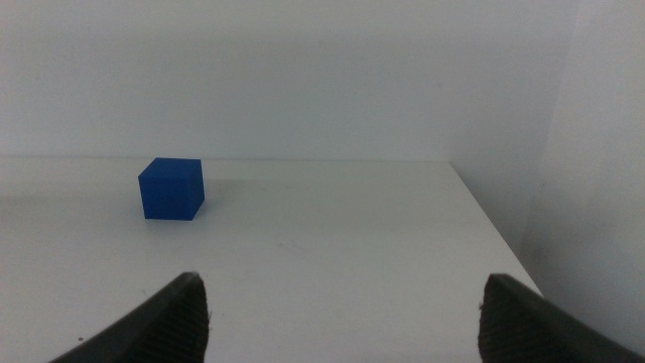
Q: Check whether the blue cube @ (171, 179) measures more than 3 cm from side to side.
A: Yes
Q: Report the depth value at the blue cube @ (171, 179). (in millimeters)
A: 475 mm
